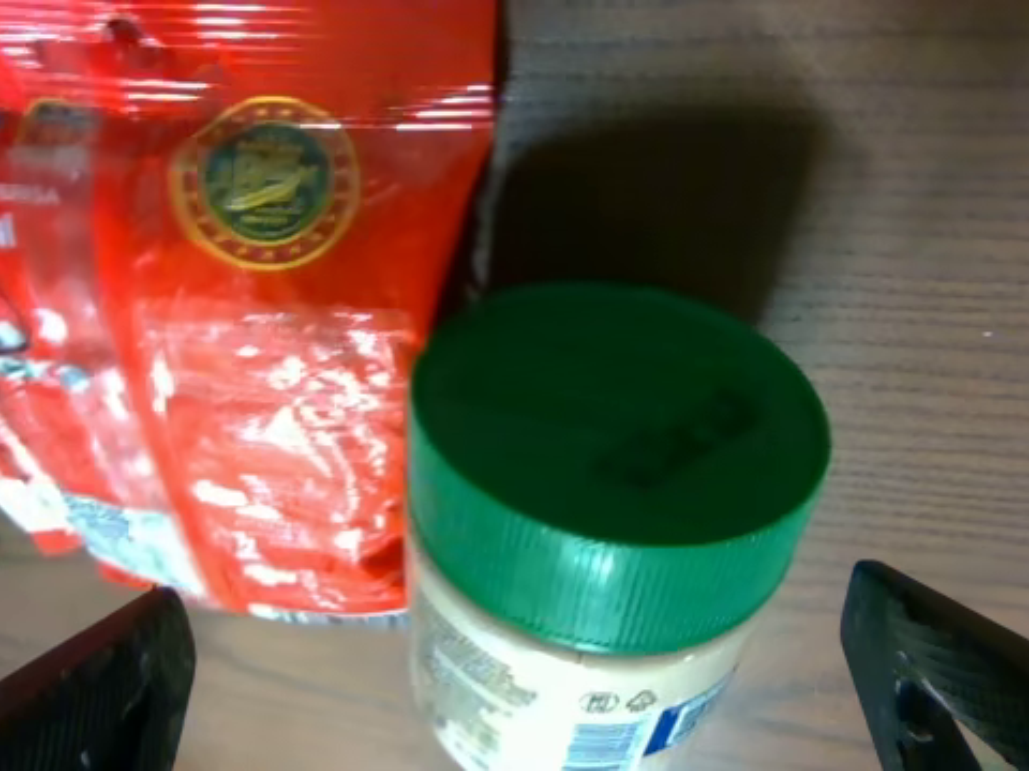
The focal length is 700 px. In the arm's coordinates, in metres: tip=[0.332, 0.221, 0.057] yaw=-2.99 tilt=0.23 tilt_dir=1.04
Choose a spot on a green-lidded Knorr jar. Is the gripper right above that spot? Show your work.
Green-lidded Knorr jar: at (622, 427)
Going straight down, the gripper lands at: (503, 611)
Offset right in the picture ≈ 0.015 m
Offset up in the picture ≈ 0.018 m
Picture right, in the arm's axes = (cos(yaw), sin(yaw)) = (cos(-2.99), sin(-2.99)) = (-0.989, -0.151)
Picture up, in the arm's axes = (-sin(yaw), cos(yaw)) = (0.151, -0.989)
Move = offset right × picture right + offset up × picture up = 0.015 × (-0.989, -0.151) + 0.018 × (0.151, -0.989) = (-0.012, -0.020) m
New position = tip + move = (0.332, 0.221) + (-0.012, -0.020) = (0.320, 0.201) m
Distance to move = √((-0.012)² + (-0.020)²) = 0.023 m
Lined up (within 0.02 m)? 0.023 ≥ 0.02, so no
